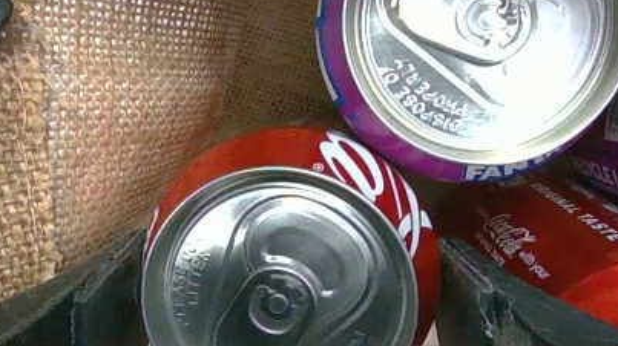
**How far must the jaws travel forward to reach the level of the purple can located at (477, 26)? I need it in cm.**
1.0 cm

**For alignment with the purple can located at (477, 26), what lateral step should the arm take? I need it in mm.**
Right 33 mm

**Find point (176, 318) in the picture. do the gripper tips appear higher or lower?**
Higher

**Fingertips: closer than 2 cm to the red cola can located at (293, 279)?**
No

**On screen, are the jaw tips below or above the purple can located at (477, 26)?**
Below

